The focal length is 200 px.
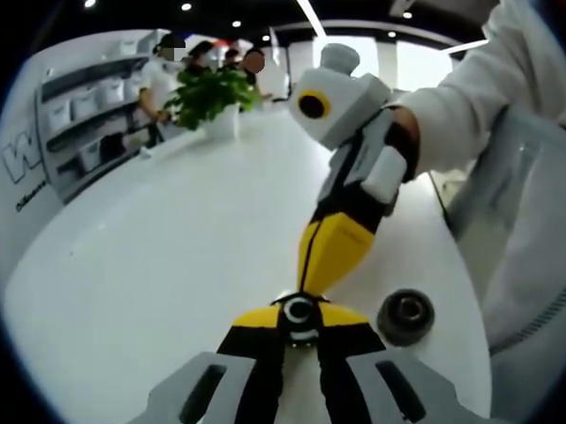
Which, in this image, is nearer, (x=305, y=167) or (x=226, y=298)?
(x=226, y=298)

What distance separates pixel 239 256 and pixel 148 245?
13.9cm

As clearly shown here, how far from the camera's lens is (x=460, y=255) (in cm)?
14.9

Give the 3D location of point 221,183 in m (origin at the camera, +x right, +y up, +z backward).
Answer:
(-0.112, 0.051, -0.350)

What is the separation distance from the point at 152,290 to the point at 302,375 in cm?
16.0

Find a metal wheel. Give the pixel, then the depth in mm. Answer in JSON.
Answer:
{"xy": [299, 313], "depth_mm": 120}

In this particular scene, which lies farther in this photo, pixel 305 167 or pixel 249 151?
pixel 249 151

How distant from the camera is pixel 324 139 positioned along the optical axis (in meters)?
0.164

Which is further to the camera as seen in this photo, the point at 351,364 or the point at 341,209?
the point at 341,209

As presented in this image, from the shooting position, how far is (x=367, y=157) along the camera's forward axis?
11.5cm

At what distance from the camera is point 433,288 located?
0.129m

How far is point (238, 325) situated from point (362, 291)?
4.25 inches

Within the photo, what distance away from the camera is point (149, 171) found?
0.526 meters

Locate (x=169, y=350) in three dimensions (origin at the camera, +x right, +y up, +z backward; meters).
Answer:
(-0.092, -0.108, -0.110)

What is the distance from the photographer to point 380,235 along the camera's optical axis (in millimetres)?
197

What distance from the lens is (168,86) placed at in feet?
3.452

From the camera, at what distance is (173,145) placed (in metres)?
0.832

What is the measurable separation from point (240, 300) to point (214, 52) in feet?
12.360
